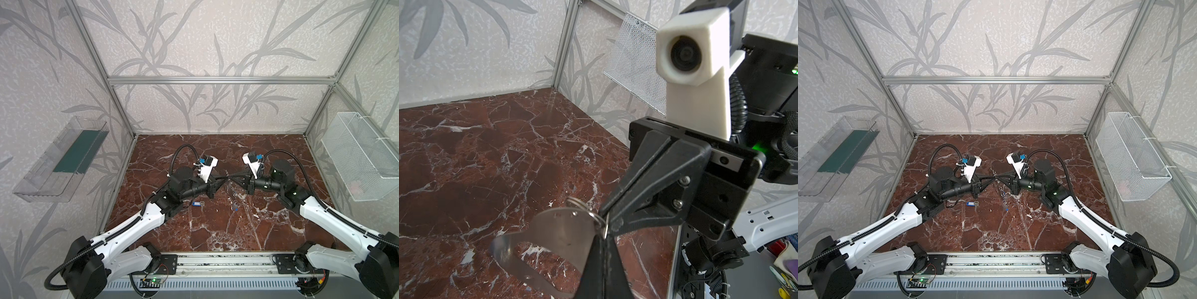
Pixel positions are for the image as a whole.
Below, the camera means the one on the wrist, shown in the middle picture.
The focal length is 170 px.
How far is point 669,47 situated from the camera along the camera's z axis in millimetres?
103

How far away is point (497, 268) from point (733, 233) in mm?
448

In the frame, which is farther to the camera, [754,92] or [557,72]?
[557,72]

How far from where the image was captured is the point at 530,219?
351 mm

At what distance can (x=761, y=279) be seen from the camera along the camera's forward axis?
1.585 feet

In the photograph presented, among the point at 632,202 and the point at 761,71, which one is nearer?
the point at 632,202

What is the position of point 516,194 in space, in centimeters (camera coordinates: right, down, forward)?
(-18.0, 9.2, 37.6)

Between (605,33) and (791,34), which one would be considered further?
(605,33)

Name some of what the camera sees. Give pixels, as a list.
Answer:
- keyring [557,233]

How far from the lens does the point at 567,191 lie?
433mm

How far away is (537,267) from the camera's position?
30.1 cm

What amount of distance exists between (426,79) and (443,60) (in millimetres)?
62

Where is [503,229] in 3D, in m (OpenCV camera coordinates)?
(-0.177, 0.139, 0.320)

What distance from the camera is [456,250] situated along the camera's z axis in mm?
276

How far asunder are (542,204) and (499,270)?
0.130 m

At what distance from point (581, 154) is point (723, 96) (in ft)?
1.525

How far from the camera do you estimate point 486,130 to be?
1.511 feet

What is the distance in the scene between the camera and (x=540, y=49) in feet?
2.202
